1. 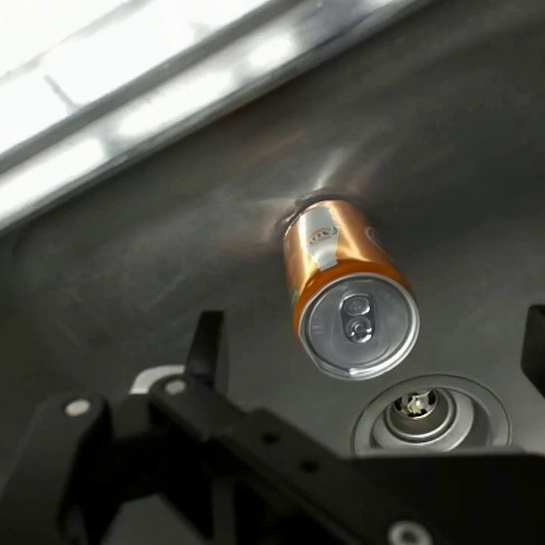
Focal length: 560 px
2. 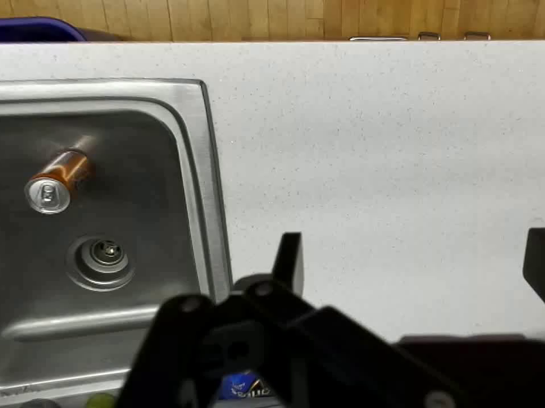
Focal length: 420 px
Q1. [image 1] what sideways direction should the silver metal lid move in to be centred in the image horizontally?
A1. Left.

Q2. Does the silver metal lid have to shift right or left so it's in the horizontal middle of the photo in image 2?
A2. Right.

